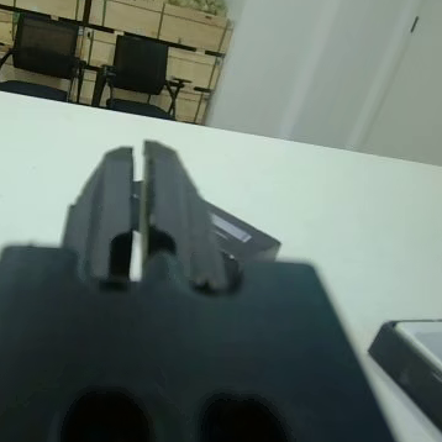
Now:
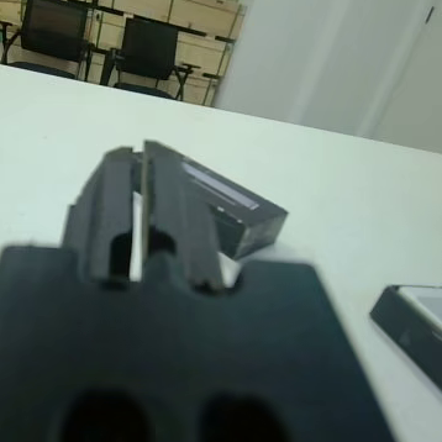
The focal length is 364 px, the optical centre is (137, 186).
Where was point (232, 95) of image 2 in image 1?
[222, 111]
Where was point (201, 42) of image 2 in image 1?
[192, 57]
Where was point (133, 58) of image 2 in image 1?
[125, 74]
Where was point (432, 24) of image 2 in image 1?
[417, 33]
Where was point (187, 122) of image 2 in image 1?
[178, 143]
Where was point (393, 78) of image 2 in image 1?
[381, 87]
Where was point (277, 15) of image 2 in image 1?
[265, 29]
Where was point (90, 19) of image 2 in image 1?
[81, 36]
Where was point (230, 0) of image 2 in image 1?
[218, 15]
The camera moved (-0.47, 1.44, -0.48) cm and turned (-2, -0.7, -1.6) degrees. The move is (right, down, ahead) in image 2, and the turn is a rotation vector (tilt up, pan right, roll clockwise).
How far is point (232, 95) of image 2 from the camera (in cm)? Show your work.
Match in image 1: (222, 111)
Lens distortion: small
With the camera's turn undone = (222, 111) rotated by (2, 0.7, 1.6) degrees = (230, 100)
Disparity in y = 100 - 95 = 5 px, too small to triangulate
Estimated depth ~ 279.8 cm
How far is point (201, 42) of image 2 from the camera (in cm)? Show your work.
Match in image 1: (192, 57)
Lens distortion: small
With the camera's turn undone = (192, 57) rotated by (2, 0.7, 1.6) degrees = (201, 44)
Disparity in y = 44 - 42 = 2 px, too small to triangulate
Estimated depth ~ 289.9 cm
